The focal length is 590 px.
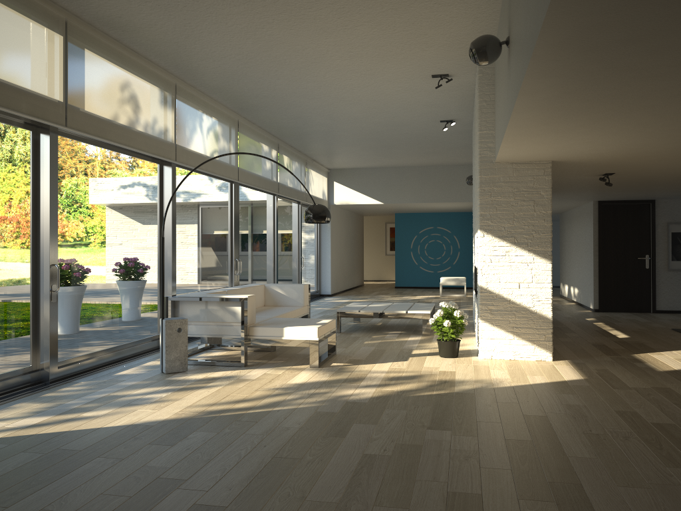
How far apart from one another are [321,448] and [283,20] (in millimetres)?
3564

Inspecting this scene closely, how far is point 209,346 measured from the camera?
647cm

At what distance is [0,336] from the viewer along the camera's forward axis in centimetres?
446

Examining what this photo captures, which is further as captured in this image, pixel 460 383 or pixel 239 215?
pixel 239 215

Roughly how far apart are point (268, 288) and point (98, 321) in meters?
2.50

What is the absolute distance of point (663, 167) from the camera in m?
6.23

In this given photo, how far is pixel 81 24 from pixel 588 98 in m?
4.08

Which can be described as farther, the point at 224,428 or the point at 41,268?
the point at 41,268

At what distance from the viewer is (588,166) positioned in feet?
20.1

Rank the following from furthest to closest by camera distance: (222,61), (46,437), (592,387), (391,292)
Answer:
1. (391,292)
2. (222,61)
3. (592,387)
4. (46,437)

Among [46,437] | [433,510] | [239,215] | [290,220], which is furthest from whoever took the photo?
[290,220]

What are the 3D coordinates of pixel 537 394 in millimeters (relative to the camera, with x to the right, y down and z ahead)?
(1465, 1095, 4397)

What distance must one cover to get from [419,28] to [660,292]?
736 centimetres

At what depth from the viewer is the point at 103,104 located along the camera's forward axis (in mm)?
5325

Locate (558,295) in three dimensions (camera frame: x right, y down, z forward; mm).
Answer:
(5252, 1153, 14220)

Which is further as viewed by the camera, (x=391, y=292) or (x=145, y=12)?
(x=391, y=292)

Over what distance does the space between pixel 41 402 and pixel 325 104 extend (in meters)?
5.17

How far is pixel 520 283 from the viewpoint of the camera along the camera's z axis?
580 cm

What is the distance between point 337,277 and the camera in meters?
14.8

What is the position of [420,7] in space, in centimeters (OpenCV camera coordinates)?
(65, -195, 479)

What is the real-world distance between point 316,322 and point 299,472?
301 centimetres

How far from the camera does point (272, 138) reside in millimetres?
9976

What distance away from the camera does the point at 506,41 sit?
396cm
